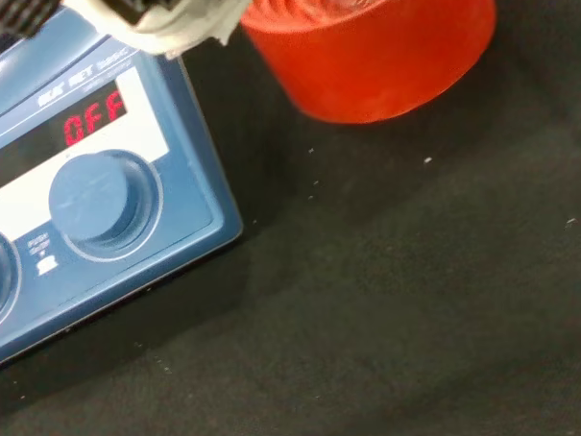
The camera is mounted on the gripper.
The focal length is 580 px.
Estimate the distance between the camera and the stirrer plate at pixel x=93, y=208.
That's 0.200 m.
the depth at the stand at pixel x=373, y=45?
That's 0.200 m.
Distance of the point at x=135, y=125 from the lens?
Estimated at 0.218 m.
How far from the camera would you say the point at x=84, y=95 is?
It's 0.229 m away.
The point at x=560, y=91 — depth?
Its depth is about 0.201 m.
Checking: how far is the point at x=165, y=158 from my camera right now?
0.211 m, roughly.
